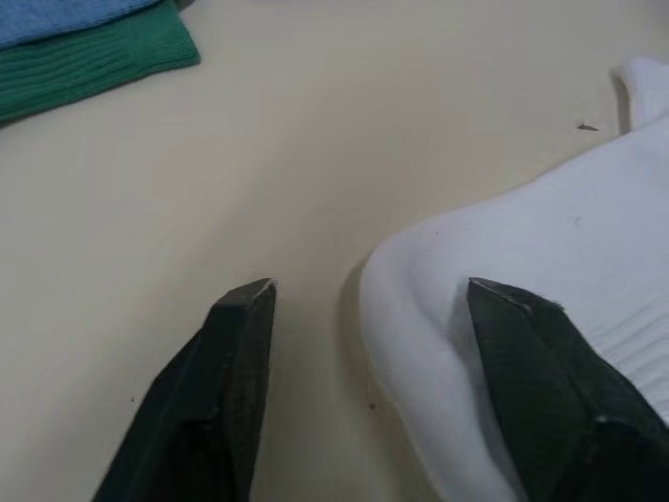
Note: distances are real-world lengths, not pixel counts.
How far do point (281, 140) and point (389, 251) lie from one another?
0.056m

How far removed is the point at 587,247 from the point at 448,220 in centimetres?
3.8

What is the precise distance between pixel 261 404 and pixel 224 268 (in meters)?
0.040

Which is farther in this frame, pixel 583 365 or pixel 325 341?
pixel 325 341

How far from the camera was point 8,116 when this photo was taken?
0.417 feet

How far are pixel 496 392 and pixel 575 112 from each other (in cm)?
12.0

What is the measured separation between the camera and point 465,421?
8.4 cm

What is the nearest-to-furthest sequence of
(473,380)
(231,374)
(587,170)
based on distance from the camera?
(231,374) → (473,380) → (587,170)

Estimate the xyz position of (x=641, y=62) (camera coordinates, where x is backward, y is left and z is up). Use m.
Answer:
(-0.161, -0.122, 0.075)

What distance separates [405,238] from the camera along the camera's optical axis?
10.7cm

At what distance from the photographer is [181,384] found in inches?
2.43

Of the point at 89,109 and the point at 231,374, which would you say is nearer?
the point at 231,374

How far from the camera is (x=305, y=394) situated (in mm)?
92

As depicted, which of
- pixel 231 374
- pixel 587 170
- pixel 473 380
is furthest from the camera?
pixel 587 170

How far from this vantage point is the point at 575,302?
104 mm

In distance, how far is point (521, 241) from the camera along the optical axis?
0.355 feet

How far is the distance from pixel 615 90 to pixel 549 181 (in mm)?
72

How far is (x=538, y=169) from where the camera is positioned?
0.133 metres

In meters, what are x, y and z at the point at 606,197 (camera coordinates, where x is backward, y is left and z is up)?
(-0.121, -0.081, 0.016)

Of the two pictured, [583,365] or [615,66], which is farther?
[615,66]

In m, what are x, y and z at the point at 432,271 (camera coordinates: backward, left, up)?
(-0.106, -0.025, -0.005)

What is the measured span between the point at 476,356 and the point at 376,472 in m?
0.033

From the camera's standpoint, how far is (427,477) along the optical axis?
0.081 metres
